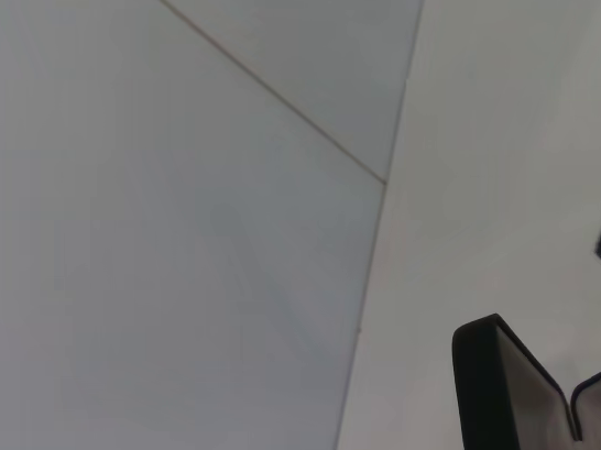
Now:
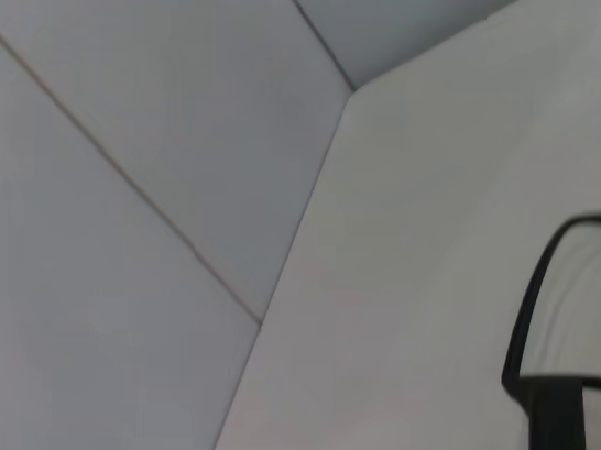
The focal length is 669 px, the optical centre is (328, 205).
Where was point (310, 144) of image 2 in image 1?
[400, 15]
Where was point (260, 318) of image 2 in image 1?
[384, 178]
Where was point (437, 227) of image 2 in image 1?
[542, 60]
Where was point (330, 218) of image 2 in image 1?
[432, 80]
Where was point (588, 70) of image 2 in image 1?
out of view
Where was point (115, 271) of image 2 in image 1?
[252, 151]
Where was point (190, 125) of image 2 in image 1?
[287, 13]
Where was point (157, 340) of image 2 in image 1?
[300, 207]
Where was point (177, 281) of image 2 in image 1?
[305, 155]
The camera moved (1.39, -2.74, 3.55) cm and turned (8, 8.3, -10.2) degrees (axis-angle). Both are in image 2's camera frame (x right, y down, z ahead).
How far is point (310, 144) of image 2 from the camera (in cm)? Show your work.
Match in image 1: (400, 15)
Lens distortion: small
Without the rotation = (400, 15) rotated by (-8, -8.3, 10.2) degrees = (326, 120)
Parallax in y = 120 - 144 = -24 px
Pixels from centre = 120 - 205 = -85 px
Depth = (focal length · move down - pixels from centre · move ahead) / parallax = (669 · (-2.74) - (-85) · 3.55) / (-24) = (-1833.06 - (-301.75)) / (-24) = -1531.31 / (-24) = 63.8 cm
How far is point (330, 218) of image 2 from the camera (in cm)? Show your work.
Match in image 1: (432, 80)
Lens distortion: small
Without the rotation = (432, 80) rotated by (-8, -8.3, 10.2) degrees = (345, 187)
Parallax in y = 187 - 218 = -31 px
Pixels from centre = 187 - 205 = -18 px
Depth = (focal length · move down - pixels from centre · move ahead) / parallax = (669 · (-2.74) - (-18) · 3.55) / (-31) = (-1833.06 - (-63.9)) / (-31) = -1769.16 / (-31) = 57.1 cm
